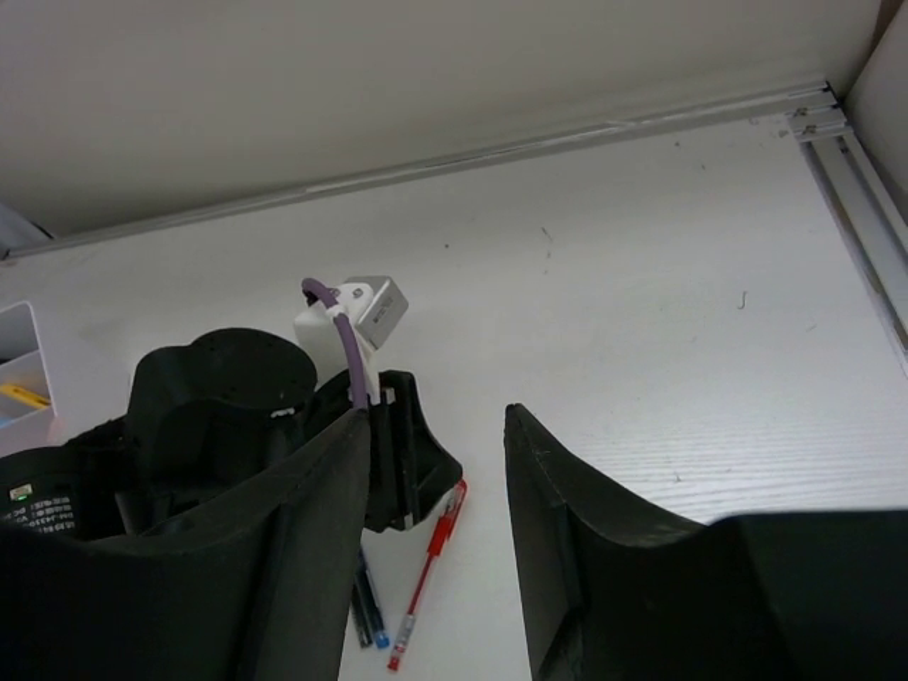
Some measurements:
jaw tip to the red-orange pen distance: 0.32 metres.
